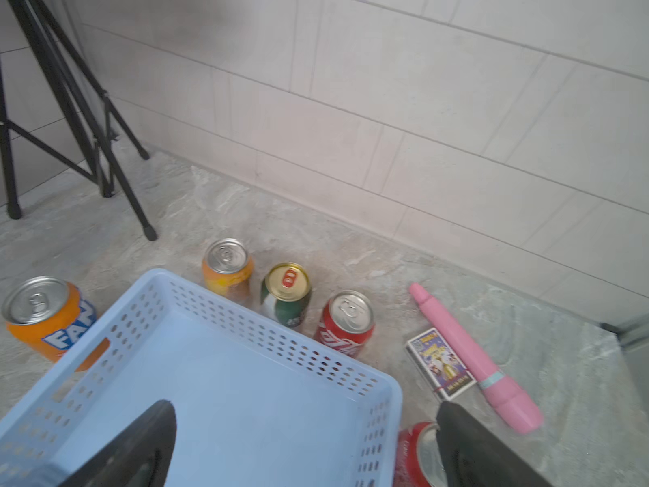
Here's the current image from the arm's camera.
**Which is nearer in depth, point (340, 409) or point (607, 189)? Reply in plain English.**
Of point (607, 189) and point (340, 409), the one nearer the lens is point (340, 409).

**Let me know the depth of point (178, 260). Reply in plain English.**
The camera is separated from point (178, 260) by 458 mm.

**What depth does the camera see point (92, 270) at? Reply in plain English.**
Measured from the camera, point (92, 270) is 415 mm away.

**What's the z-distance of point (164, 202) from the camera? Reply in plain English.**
Point (164, 202) sits 540 mm from the camera.

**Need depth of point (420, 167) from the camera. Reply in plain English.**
Point (420, 167) is at a depth of 493 mm.

